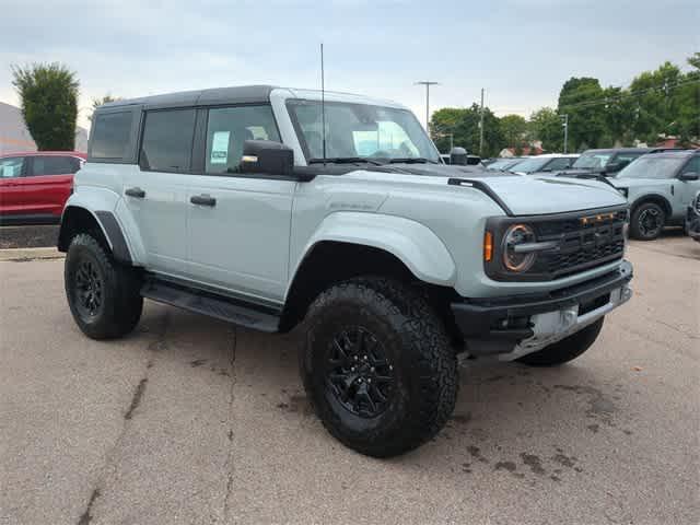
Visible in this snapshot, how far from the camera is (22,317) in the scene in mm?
5969

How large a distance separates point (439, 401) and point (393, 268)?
2.58 feet

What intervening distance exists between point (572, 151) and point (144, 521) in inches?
3101

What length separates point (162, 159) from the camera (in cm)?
468

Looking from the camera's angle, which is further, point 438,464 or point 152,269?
point 152,269

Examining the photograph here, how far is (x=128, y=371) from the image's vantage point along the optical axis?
4.46 m

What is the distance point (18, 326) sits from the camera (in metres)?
5.66

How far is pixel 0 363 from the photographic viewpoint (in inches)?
183

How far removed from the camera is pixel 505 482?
9.70 ft

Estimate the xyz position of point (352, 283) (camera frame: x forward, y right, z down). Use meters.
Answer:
(3.26, 0.01, 0.11)

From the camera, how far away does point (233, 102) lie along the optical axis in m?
4.17

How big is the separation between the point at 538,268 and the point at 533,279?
0.20ft

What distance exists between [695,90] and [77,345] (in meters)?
59.8

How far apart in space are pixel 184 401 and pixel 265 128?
6.02ft

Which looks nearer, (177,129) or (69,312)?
(177,129)

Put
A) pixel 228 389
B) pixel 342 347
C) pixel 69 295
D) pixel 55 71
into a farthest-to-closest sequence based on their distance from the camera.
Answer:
pixel 55 71
pixel 69 295
pixel 228 389
pixel 342 347

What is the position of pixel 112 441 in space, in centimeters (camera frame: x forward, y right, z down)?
(335, -131, 98)

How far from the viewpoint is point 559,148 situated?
79125mm

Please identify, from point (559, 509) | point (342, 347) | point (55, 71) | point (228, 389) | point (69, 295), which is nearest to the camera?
point (559, 509)

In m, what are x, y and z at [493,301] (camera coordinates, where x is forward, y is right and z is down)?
(2.91, 0.69, 0.19)

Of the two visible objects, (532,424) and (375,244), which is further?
(532,424)

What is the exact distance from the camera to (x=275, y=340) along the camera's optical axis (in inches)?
206

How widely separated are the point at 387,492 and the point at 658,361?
9.45ft
